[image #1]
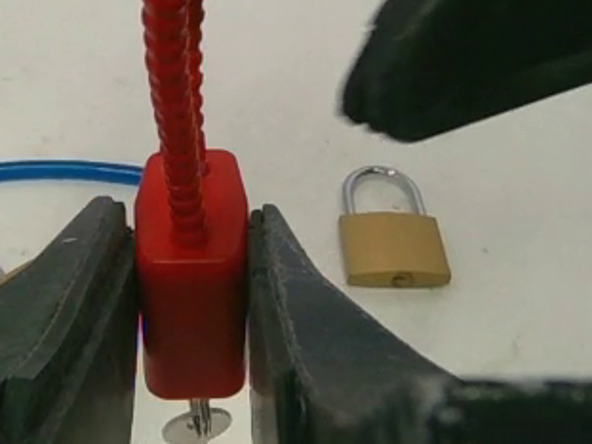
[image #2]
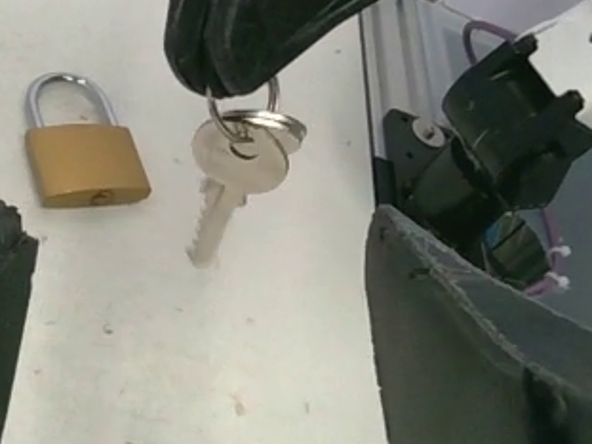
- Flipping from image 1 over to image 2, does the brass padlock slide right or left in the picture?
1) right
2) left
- 2
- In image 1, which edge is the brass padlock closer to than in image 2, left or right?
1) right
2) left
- 1
